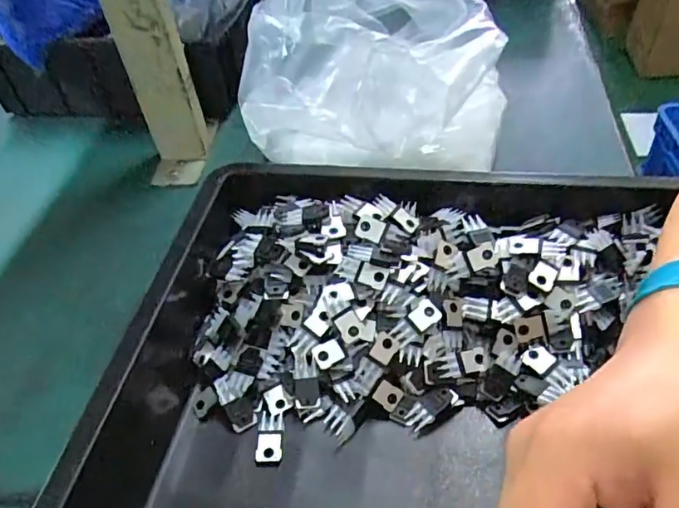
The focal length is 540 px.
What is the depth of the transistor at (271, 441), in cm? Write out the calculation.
Edges: (274, 415), (267, 465)
Actual size ≈ 3.2 cm
Apparent size = √((274 - 267)² + (465 - 415)²) = 50 px
Depth = focal length · actual size / apparent size = 540 · 3.2 / 50 = 34.6 cm
